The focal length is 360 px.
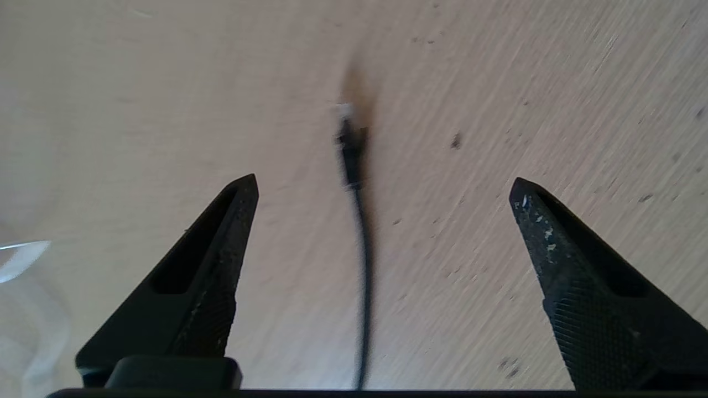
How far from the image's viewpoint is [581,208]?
0.593 ft

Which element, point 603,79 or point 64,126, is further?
point 64,126

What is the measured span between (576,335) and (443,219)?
0.11 meters

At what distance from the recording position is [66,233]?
0.796ft

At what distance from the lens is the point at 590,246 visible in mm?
88

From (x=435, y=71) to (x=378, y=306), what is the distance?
0.441ft

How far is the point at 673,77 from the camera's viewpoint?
16.3 cm

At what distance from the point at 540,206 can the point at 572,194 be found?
97 millimetres

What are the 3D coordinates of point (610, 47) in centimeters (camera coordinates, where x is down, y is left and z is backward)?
(-7.2, -11.9, -16.6)

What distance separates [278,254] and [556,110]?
0.553 ft

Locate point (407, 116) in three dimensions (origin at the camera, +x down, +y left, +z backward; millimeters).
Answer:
(-46, -28, -190)

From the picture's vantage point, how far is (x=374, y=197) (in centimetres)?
20.1

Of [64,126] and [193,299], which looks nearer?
[193,299]

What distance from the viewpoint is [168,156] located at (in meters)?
0.22

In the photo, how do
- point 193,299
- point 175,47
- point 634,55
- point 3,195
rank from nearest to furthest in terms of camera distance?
point 193,299 < point 634,55 < point 175,47 < point 3,195

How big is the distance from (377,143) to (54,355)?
281mm

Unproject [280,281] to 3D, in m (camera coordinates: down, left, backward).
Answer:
(0.048, 0.046, -0.219)

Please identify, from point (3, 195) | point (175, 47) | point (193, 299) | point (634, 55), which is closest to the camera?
point (193, 299)

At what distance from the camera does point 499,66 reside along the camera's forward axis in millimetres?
177

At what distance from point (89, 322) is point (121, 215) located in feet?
0.28

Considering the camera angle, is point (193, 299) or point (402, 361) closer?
point (193, 299)

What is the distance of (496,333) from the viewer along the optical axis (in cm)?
20.2

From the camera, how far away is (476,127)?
184mm
